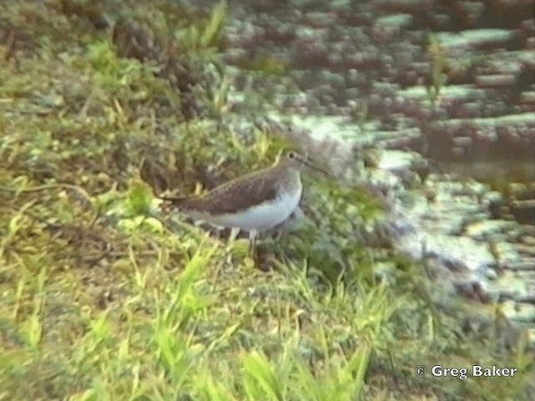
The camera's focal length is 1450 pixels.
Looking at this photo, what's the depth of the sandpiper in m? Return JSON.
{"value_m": 1.75}
